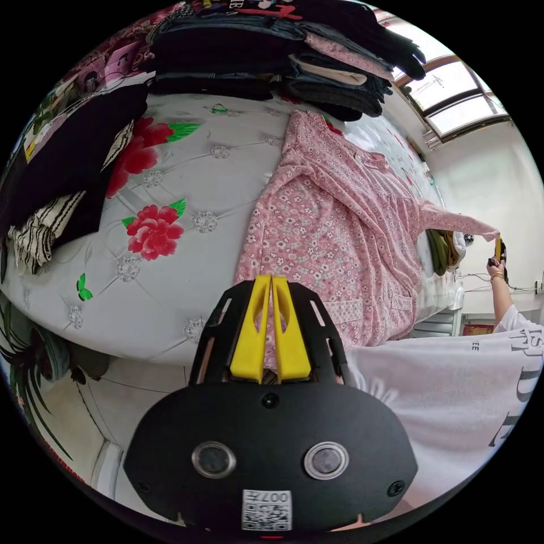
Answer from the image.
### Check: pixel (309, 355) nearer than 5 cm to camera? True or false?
False

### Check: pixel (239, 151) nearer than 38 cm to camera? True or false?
True

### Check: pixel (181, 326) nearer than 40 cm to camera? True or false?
True

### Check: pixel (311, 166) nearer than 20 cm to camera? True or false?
False

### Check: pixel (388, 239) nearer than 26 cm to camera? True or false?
False

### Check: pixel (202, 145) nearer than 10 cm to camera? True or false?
False

